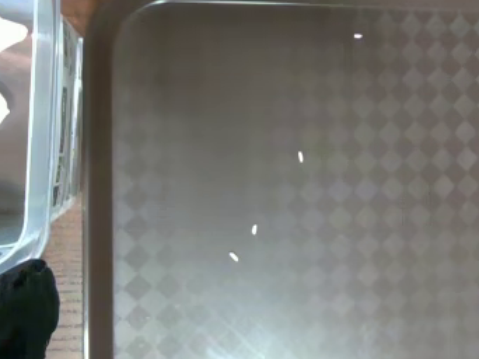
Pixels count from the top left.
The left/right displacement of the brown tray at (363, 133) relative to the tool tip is 6 cm right.
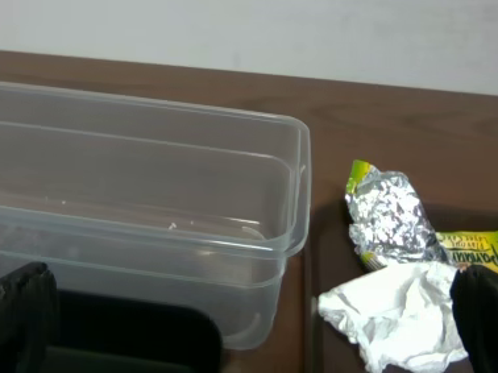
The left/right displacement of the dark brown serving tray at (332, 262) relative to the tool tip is 6 cm right.
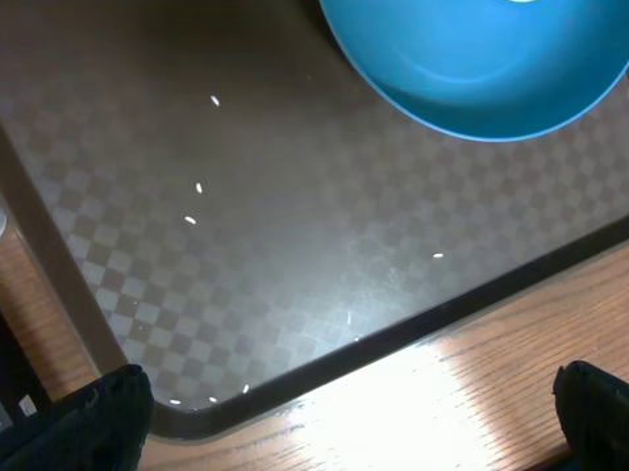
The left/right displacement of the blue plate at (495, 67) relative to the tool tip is 9 cm right.
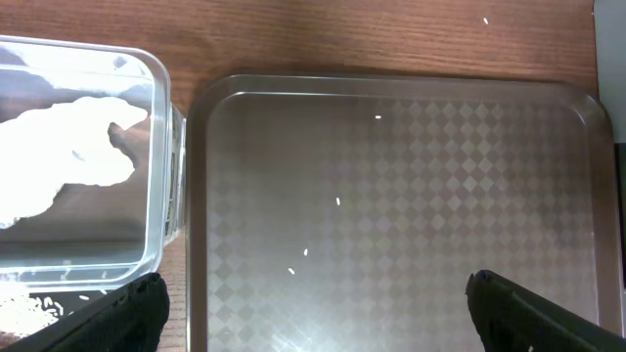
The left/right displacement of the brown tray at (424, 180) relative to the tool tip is 10 cm right.
